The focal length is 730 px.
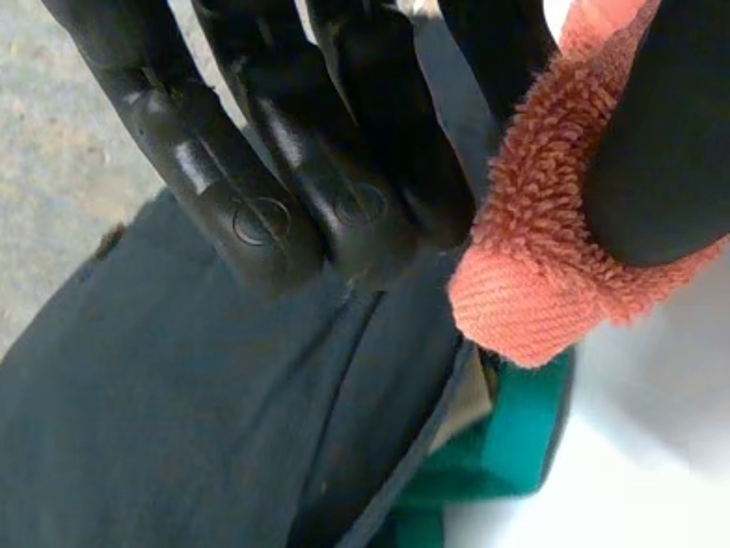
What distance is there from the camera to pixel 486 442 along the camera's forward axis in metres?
0.233

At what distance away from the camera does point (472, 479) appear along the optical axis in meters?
0.239

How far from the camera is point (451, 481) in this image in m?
0.241

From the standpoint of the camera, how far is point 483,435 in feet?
0.772

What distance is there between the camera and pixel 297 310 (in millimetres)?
205
